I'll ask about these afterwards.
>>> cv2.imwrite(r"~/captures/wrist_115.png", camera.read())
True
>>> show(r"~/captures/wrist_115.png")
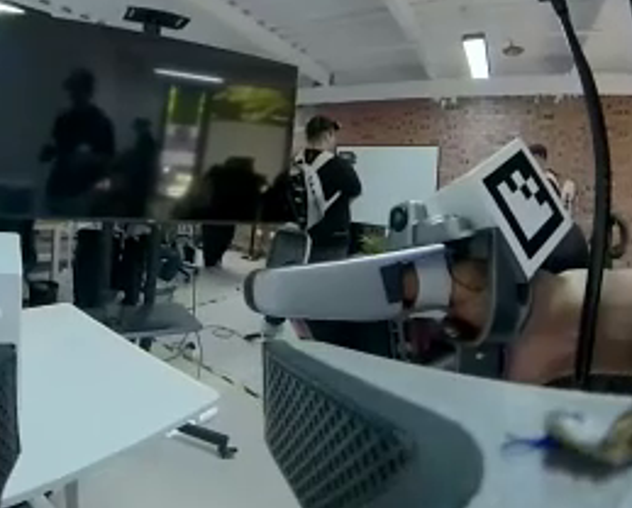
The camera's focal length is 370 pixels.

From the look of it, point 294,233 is 255 cm from the camera.
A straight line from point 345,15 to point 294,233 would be 230 cm long.
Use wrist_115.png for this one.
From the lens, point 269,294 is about 20 cm away.
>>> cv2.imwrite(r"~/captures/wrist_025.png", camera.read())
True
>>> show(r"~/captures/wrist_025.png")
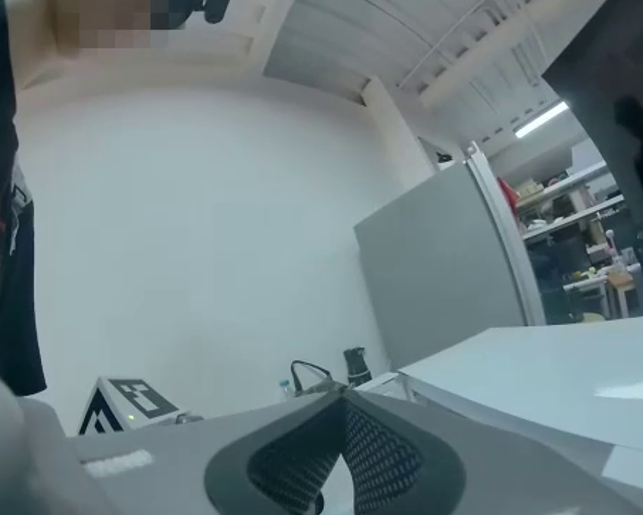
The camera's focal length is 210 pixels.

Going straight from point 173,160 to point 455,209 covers 111 cm.
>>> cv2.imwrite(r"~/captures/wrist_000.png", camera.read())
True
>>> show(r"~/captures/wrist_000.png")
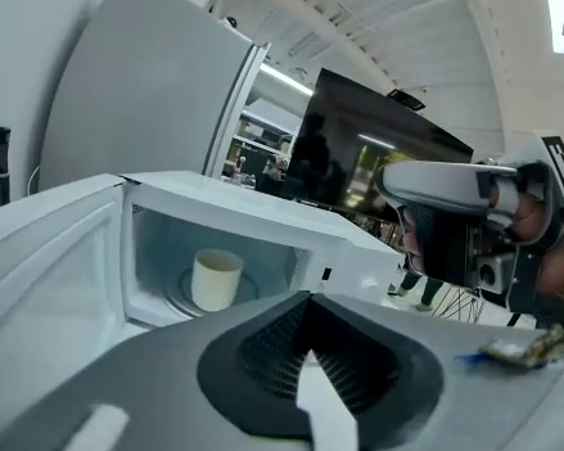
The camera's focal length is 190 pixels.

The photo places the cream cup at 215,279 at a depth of 34 cm.
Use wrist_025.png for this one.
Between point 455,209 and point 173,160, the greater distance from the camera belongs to point 173,160.
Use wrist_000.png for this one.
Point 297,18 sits 139 cm from the camera.
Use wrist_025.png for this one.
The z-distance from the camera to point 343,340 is 82 cm.
